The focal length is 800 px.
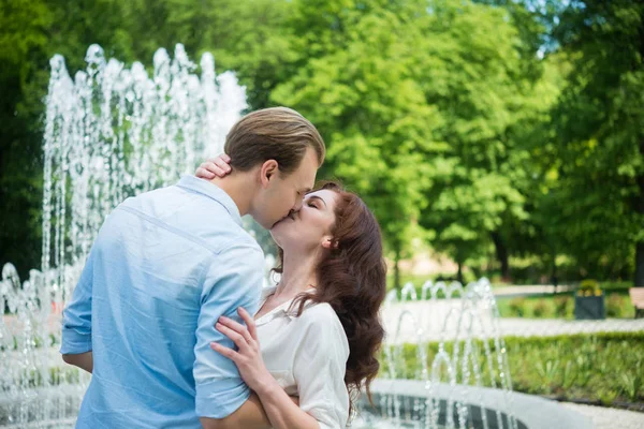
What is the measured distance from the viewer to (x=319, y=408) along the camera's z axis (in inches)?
82.4

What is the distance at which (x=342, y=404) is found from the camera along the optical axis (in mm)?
2154

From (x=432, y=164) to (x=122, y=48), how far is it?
1037cm

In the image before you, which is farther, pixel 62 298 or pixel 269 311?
pixel 62 298

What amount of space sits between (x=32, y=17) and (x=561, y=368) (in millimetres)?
18928

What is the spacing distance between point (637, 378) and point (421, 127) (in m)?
16.0

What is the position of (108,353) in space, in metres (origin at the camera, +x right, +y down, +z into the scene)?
(-0.50, 0.33, 1.89)

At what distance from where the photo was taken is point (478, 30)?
26.5m

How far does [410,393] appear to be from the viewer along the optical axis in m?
7.40

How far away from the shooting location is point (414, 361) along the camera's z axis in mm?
10602

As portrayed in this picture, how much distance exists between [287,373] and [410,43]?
928 inches

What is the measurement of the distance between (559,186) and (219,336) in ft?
76.5

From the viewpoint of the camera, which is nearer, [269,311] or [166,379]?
[166,379]

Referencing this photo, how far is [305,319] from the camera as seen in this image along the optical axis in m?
2.22

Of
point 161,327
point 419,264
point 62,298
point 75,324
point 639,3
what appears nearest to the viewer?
point 161,327

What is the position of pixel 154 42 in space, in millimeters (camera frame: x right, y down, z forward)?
(-4846, -4970, 23062)

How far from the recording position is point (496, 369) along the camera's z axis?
9.83 meters

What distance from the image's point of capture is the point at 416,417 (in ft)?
23.7

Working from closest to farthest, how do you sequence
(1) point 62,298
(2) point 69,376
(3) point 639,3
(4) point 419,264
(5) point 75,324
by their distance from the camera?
1. (5) point 75,324
2. (2) point 69,376
3. (1) point 62,298
4. (3) point 639,3
5. (4) point 419,264

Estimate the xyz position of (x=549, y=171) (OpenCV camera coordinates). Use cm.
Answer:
(788, -151, 2773)

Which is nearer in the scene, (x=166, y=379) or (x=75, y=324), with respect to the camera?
(x=166, y=379)

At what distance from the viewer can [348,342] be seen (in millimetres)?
2414

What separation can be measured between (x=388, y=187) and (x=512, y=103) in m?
7.04
